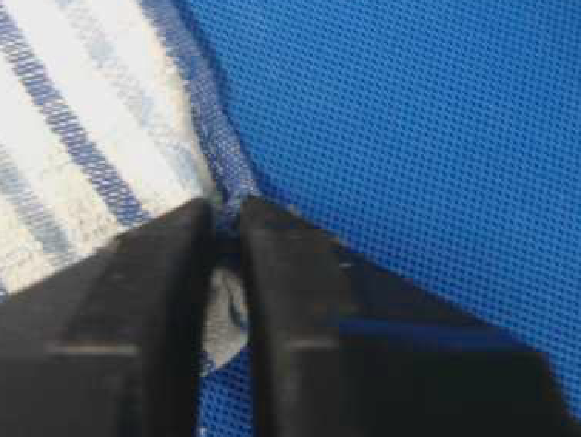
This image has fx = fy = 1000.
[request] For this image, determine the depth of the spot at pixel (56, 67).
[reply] Approximately 170 millimetres
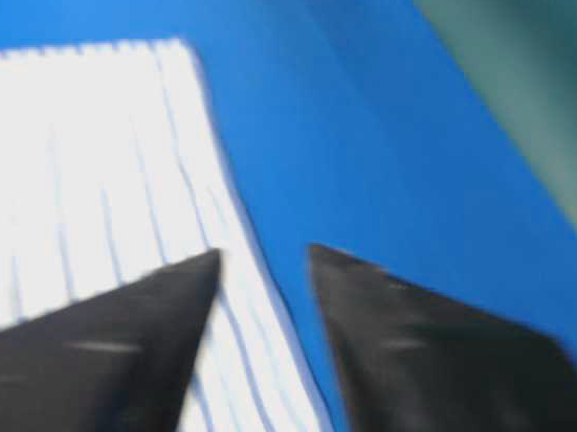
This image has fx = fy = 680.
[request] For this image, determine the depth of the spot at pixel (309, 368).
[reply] Approximately 359 millimetres
